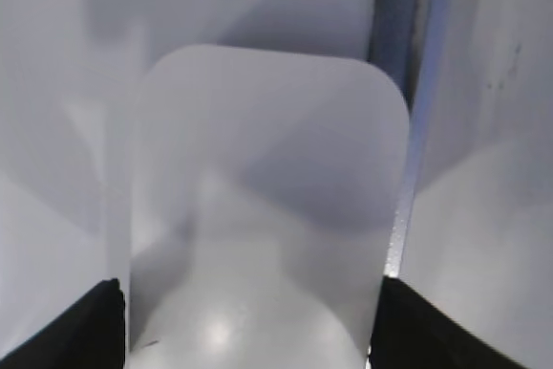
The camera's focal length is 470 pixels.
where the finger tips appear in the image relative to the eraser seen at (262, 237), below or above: Below.
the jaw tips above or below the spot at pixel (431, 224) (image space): Below.
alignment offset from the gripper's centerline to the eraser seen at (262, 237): 0.4 centimetres right / 2.5 centimetres up.
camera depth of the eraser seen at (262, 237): 10.3 centimetres.
